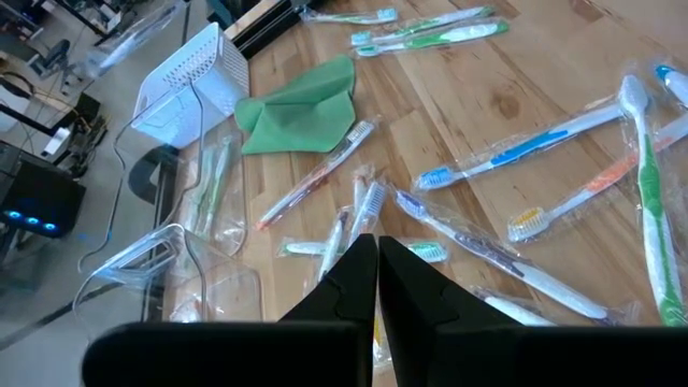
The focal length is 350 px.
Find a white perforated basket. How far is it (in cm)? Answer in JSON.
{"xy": [170, 97], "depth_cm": 52.3}
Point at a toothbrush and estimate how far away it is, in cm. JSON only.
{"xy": [361, 130], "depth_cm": 39.1}
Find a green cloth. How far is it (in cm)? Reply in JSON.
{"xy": [299, 118], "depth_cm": 44.7}
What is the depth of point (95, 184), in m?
3.095
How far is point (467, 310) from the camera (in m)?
0.062
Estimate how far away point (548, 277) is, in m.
0.235
